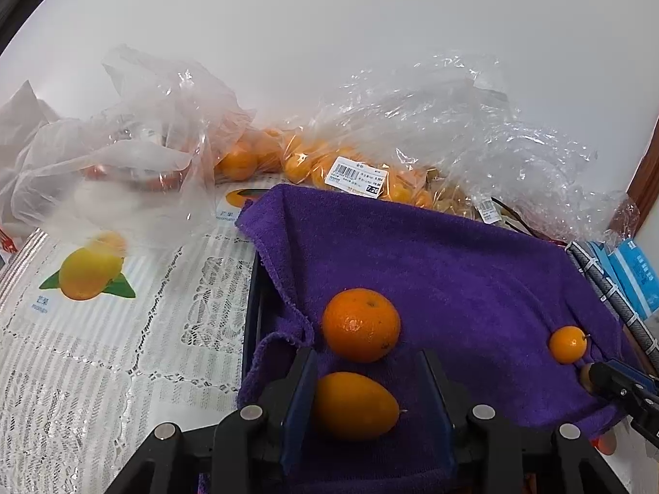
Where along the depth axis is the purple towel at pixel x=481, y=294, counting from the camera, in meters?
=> 0.242 m
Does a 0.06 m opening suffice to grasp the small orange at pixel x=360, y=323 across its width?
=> yes
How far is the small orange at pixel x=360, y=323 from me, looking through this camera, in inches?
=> 5.7 in
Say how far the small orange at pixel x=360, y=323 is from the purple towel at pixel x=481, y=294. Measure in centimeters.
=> 13.9 cm
